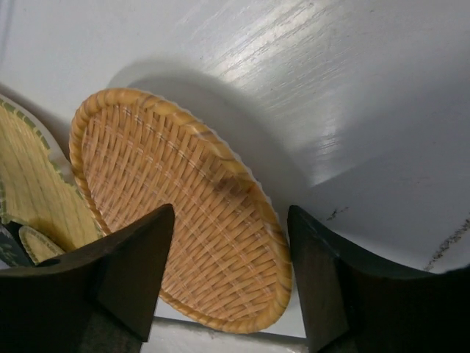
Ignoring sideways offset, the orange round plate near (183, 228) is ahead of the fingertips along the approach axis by 0.009 meters.
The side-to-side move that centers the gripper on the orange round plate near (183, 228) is 0.031 meters left.
